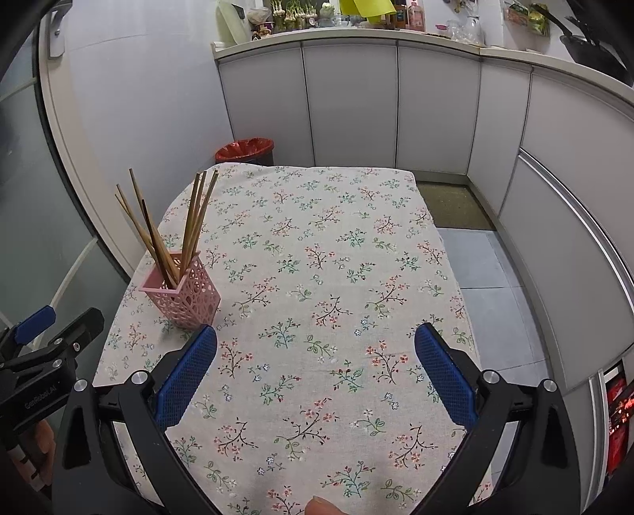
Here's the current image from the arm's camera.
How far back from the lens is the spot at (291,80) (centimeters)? Close to 85.0 centimeters.
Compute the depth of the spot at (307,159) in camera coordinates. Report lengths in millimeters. Depth: 1135 millimeters.
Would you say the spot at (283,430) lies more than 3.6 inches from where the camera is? Yes
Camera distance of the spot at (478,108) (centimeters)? The spot at (478,108) sits about 78.2 centimeters away.
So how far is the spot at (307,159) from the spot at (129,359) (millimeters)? approx 1100 millimeters
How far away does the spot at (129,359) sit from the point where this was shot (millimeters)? That's 287 millimeters.
